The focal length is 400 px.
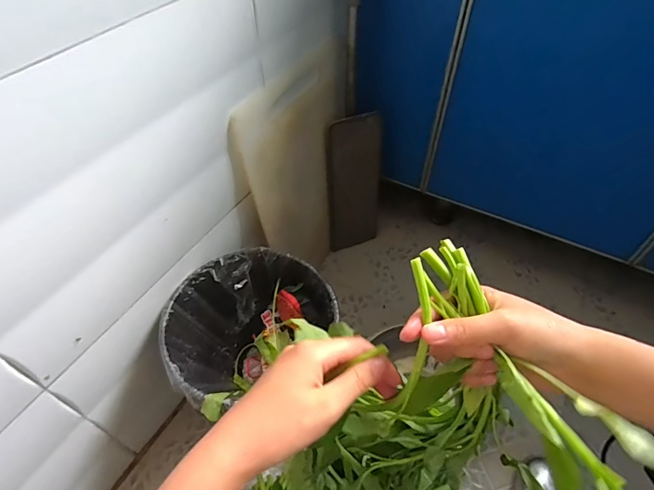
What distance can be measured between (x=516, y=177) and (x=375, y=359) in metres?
1.037

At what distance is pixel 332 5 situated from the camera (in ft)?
2.165

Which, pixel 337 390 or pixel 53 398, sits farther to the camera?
pixel 53 398

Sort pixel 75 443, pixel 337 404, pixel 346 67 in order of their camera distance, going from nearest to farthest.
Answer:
pixel 337 404, pixel 75 443, pixel 346 67

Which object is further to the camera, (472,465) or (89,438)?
(472,465)

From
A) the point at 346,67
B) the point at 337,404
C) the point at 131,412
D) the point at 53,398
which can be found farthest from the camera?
the point at 346,67

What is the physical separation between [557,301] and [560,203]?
0.291 m

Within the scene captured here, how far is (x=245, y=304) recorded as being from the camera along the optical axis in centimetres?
65.1

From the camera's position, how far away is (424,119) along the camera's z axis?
2.713 feet

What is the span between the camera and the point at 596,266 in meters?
0.969

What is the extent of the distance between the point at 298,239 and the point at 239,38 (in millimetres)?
381

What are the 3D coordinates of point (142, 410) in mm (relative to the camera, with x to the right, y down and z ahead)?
(-301, 269, 656)

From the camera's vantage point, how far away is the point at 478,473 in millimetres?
663

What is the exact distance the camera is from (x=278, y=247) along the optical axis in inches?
29.00

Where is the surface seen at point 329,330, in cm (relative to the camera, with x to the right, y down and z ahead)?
(0.2, 8.8, 41.2)

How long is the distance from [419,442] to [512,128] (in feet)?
3.356

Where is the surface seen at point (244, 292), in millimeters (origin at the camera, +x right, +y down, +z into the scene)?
(-131, 76, 645)

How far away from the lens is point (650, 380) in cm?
25.4

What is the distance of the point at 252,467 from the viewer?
9.16 inches

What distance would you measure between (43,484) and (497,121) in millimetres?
1265

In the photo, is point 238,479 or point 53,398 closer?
point 238,479

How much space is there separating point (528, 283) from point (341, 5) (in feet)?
2.321

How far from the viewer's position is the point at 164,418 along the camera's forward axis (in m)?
0.728
